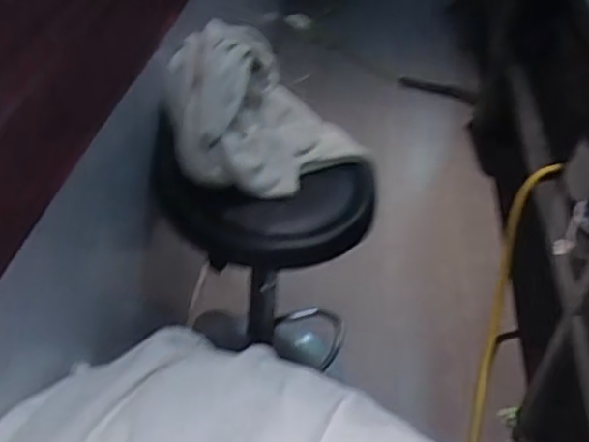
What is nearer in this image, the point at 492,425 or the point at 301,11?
the point at 492,425

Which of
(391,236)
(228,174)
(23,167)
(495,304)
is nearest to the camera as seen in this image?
(23,167)

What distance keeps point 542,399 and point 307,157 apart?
0.727 m

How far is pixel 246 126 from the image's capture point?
1.196 meters

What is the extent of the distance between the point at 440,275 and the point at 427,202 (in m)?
0.418

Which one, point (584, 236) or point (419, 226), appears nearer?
point (584, 236)

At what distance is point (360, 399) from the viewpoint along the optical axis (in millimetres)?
840

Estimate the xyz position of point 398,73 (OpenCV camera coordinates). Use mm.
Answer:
(373, -526, 2463)

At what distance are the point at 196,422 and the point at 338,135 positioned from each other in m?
0.697

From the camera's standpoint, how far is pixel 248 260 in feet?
3.560

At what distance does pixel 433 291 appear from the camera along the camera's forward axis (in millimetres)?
1630

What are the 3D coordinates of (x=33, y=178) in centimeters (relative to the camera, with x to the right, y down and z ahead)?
(-26.5, -4.3, 69.3)

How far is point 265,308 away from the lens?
4.697 ft

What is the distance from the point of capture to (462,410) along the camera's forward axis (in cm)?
170.6

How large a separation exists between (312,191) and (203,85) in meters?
0.248

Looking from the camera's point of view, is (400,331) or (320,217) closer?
(320,217)

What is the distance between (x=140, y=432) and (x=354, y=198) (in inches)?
25.26

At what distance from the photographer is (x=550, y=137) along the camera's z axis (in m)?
1.593

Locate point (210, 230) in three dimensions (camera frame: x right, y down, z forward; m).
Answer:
(-0.131, 0.015, 1.074)

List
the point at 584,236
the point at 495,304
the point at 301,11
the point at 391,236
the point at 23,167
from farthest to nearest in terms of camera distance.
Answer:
the point at 301,11 > the point at 391,236 > the point at 495,304 > the point at 584,236 > the point at 23,167

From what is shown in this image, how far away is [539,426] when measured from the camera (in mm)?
1446

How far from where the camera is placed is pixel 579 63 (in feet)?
5.205

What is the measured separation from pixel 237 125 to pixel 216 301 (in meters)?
0.634
